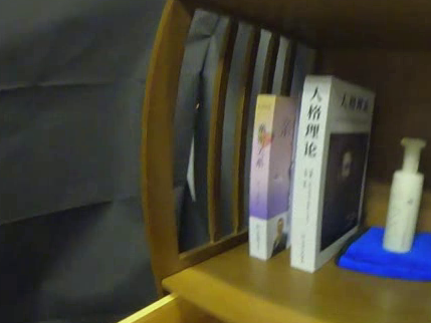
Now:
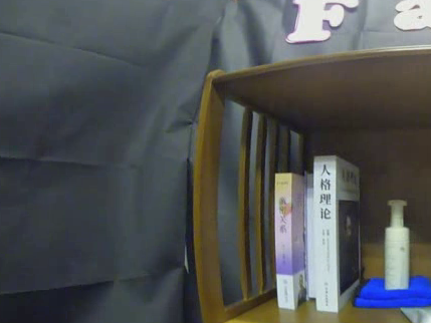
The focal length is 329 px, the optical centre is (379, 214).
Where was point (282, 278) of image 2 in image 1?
[255, 221]
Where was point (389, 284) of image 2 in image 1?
[387, 242]
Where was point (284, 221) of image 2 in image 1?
[262, 153]
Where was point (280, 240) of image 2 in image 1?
[256, 175]
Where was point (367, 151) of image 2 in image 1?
[389, 77]
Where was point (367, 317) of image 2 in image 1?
[349, 285]
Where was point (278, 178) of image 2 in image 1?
[260, 100]
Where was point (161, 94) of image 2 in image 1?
hidden
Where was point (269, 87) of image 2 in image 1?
out of view
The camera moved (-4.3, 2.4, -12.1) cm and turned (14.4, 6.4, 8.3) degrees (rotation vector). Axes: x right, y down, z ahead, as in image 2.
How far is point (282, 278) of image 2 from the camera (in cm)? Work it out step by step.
Match in image 1: (255, 221)
Lens distortion: too large to triangulate
Estimated depth ~ 48.4 cm
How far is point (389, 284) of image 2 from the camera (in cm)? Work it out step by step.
Match in image 1: (387, 242)
Lens distortion: too large to triangulate
Estimated depth ~ 56.0 cm
